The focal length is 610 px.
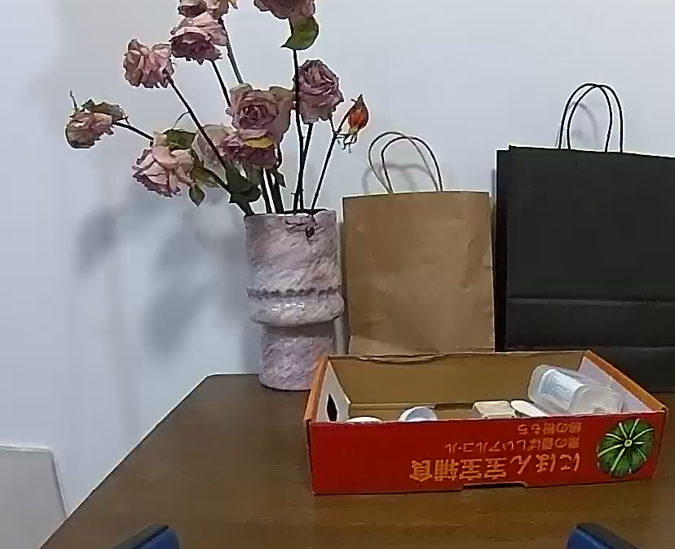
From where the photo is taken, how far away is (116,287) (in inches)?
38.01

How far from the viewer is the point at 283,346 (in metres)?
0.825

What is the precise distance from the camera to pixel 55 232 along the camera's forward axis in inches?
38.06

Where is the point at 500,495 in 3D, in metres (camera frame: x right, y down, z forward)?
(0.143, 0.191, 0.495)

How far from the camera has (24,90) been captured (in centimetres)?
94.0

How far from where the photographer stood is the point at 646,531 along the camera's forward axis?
41.3 cm

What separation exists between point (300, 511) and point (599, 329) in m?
0.492

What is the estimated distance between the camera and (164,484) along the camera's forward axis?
54.4 cm

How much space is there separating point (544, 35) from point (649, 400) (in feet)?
1.881

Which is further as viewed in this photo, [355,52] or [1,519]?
[1,519]

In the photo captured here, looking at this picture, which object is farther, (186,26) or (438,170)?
(438,170)

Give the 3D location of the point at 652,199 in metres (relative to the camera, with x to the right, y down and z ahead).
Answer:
(0.418, -0.115, 0.740)

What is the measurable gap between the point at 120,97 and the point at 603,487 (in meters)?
0.878

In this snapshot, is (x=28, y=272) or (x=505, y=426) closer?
(x=505, y=426)

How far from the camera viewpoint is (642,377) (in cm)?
75.8

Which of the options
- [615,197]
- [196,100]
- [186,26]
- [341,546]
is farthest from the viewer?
[196,100]

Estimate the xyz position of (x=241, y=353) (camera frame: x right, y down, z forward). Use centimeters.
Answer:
(-15.2, 12.3, 95.3)

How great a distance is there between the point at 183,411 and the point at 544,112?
0.660 meters

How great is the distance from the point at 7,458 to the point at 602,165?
1144 millimetres

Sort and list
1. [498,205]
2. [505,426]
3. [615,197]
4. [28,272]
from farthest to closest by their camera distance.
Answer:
[28,272] → [498,205] → [615,197] → [505,426]

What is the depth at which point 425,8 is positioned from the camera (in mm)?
849

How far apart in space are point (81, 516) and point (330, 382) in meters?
0.316

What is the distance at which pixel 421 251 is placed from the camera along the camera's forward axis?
836mm
